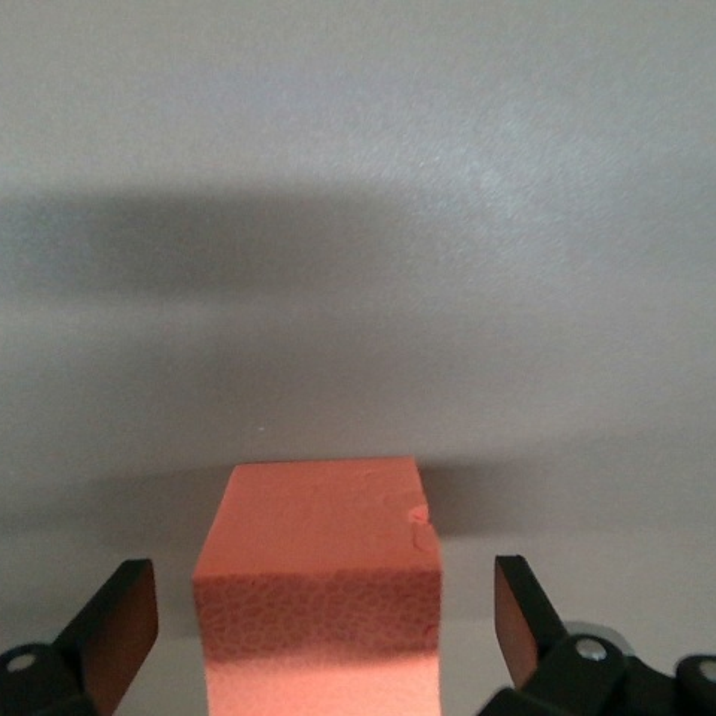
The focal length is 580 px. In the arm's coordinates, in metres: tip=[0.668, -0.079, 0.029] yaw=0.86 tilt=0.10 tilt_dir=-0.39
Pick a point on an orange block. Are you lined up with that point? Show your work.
Orange block: at (318, 573)
Where the gripper would land: (326, 570)
Offset right in the image ≈ -0.001 m
Offset up in the image ≈ 0.018 m
Image right, in the arm's axes = (cos(yaw), sin(yaw)) = (cos(0.86), sin(0.86)) = (0.652, 0.758)
Image up, in the arm's axes = (-sin(yaw), cos(yaw)) = (-0.758, 0.652)
Move = offset right × image right + offset up × image up = -0.001 × (0.652, 0.758) + 0.018 × (-0.758, 0.652) = (-0.014, 0.011) m
New position = tip + move = (0.668, -0.079) + (-0.014, 0.011) = (0.654, -0.068) m
Distance to move = √((-0.014)² + 0.011²) = 0.018 m
Lined up (within 0.02 m)? 0.018 < 0.02, so yes
